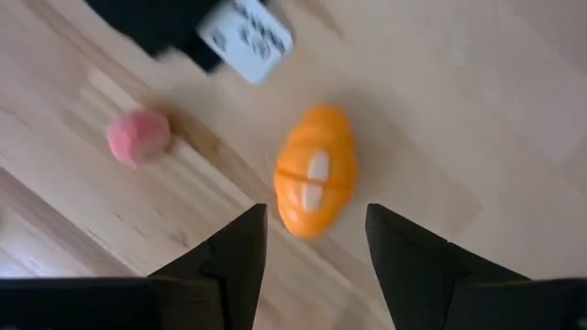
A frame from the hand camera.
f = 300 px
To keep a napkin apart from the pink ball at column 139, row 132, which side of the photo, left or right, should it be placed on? Right
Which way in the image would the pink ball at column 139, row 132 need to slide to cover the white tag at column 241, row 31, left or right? Right
